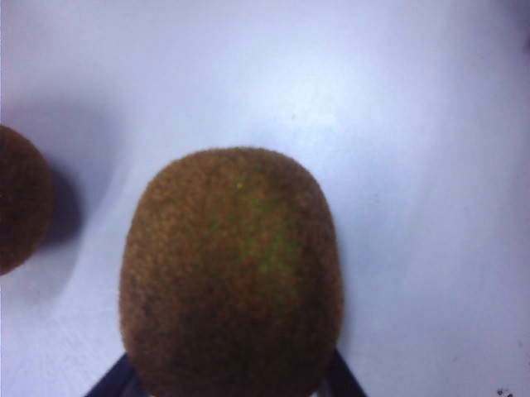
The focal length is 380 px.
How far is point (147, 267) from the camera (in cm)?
8.7
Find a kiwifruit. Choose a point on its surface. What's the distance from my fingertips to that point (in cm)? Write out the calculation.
Where the fingertips would meet: pixel (234, 343), depth ≈ 9.6 cm
Kiwifruit: pixel (230, 284), depth ≈ 8.2 cm
Forward = object depth − fingertip depth = 8.2 − 9.6 = -1.4 cm
Right of the fingertips ≈ 0.0 cm
Down from the fingertips ≈ -1.8 cm
Straight-line distance = √(forward² + right² + down²) = √((-1.4)² + 0.0² + (-1.8)²) = 2.3 cm
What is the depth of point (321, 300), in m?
0.086
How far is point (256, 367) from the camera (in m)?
0.081
